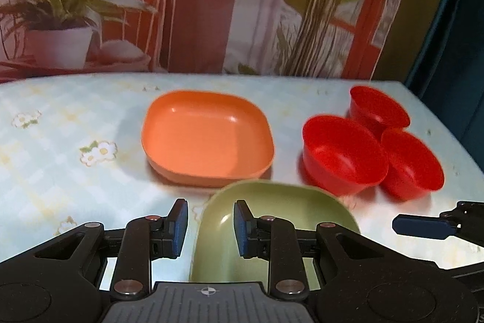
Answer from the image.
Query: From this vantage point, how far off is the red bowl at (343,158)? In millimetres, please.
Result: Around 339 millimetres.
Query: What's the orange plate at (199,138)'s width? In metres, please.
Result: Maybe 0.150 metres.
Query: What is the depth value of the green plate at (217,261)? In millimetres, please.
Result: Around 219 millimetres.
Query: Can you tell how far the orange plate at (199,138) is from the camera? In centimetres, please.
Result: Around 34.1 centimetres.
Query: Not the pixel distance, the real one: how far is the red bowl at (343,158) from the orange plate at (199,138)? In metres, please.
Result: I get 0.196 metres.
